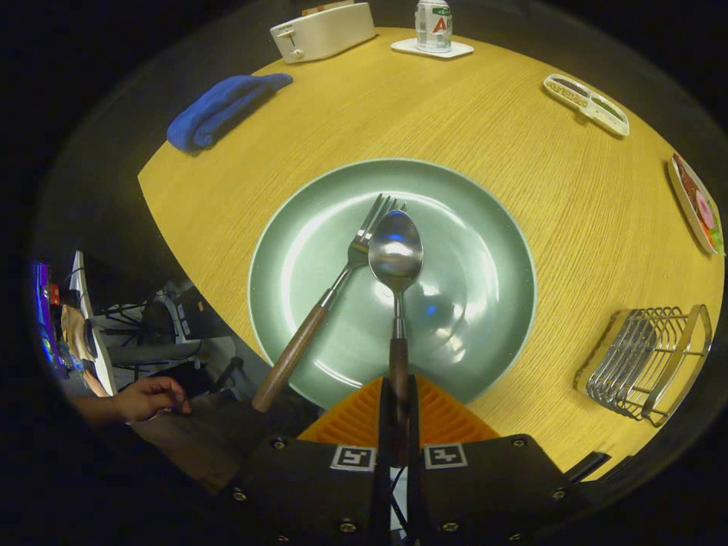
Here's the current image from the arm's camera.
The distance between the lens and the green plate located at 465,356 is 15.2 cm.
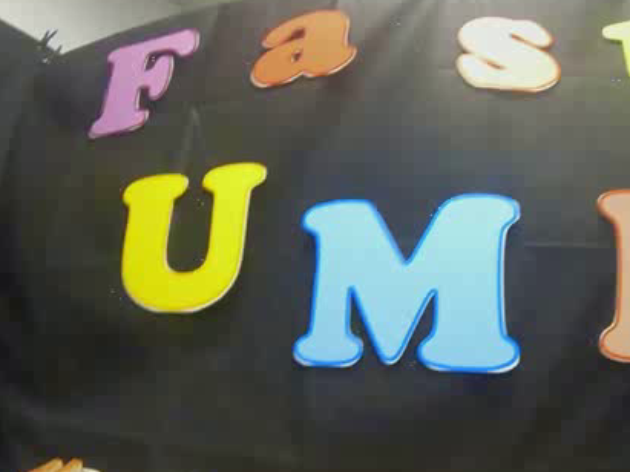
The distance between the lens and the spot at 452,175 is 81.2 cm.
